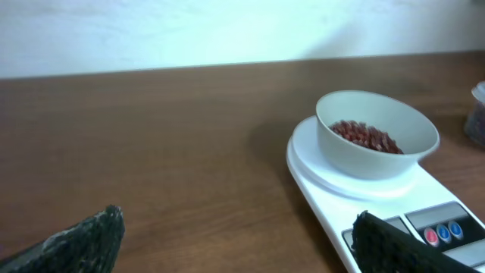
Which is closer to the hand's fingertips, the scale located at column 408, row 199 or the bowl located at column 362, row 106? the scale
What is the forward (approach-axis) distance from the jaw tips to the red button located at column 430, row 233? No need to be exact. 94 millimetres
Estimate the sideways and vertical offset of the red button located at column 430, row 233 from the gripper's line of sight. No need to be exact. right by 175 millimetres / down by 108 millimetres
